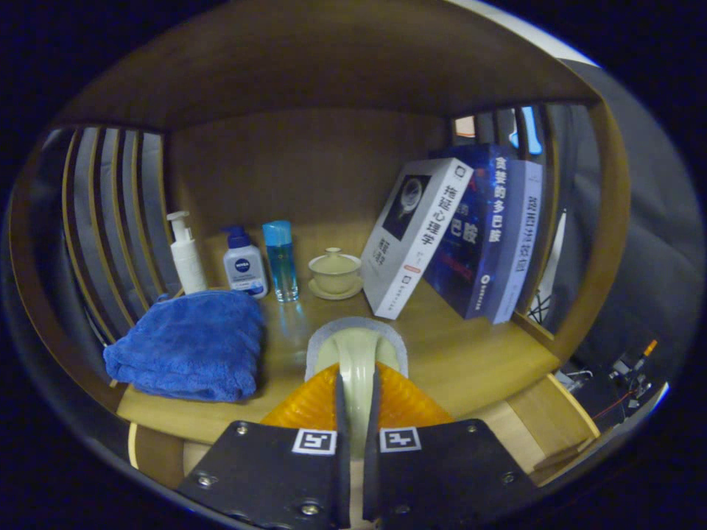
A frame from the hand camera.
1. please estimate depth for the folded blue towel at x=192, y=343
18.2 cm.
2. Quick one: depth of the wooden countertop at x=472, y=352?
24.2 cm.
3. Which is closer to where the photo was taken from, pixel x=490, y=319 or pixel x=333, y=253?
Pixel x=490, y=319.
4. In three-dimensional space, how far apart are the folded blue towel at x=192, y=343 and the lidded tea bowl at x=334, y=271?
22.0 cm.
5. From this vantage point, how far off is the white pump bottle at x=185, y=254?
30.9 cm.
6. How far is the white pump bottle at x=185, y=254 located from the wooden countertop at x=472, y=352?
42.9 cm.
